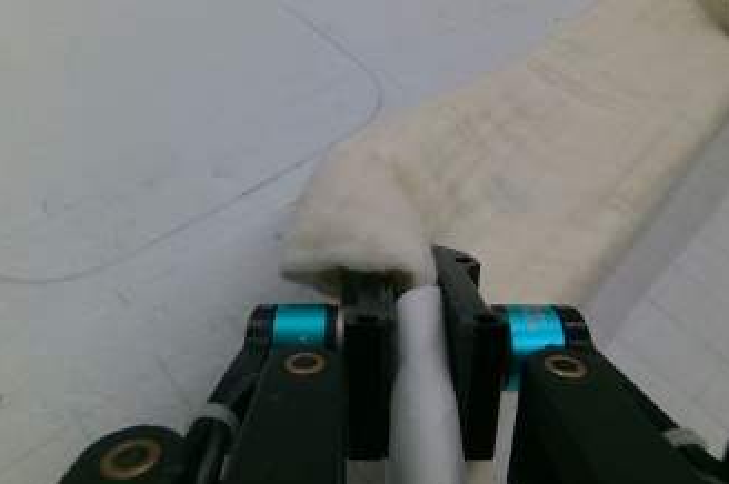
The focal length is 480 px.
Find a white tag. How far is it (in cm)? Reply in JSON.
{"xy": [425, 389], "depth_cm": 8.3}
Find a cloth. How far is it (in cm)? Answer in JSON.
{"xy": [510, 167], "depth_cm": 16.2}
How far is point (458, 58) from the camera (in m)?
0.20
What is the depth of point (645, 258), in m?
0.15
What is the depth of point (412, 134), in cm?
15.7
